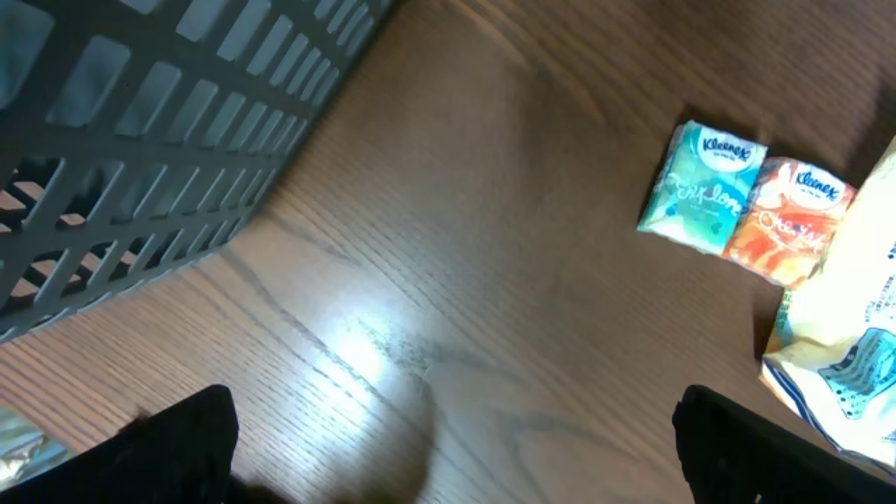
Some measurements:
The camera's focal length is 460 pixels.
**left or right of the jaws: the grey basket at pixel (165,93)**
left

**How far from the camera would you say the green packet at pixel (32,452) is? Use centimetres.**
36.3

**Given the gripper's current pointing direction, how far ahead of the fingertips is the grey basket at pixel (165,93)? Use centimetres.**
9.2

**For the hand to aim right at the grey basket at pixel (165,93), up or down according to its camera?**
up

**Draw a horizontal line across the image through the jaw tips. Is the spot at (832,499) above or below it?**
below

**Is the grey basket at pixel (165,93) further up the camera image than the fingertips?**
yes

